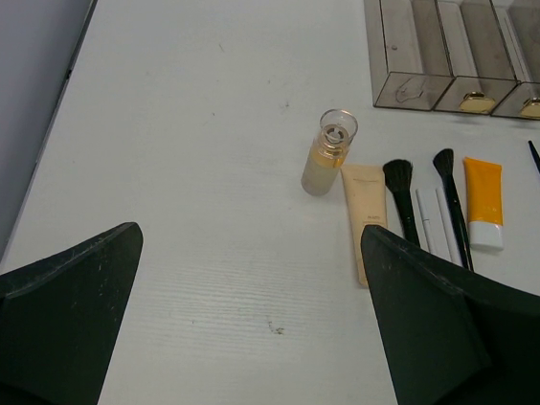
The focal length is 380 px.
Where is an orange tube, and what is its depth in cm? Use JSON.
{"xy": [483, 197], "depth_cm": 42.1}
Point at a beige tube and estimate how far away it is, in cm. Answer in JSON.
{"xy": [366, 211], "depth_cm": 40.0}
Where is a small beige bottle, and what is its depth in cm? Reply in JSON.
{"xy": [327, 154], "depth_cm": 35.6}
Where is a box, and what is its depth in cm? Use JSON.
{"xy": [461, 48], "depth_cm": 54.5}
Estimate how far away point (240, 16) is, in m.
0.551
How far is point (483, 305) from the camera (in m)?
0.069
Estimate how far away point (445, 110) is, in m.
0.491
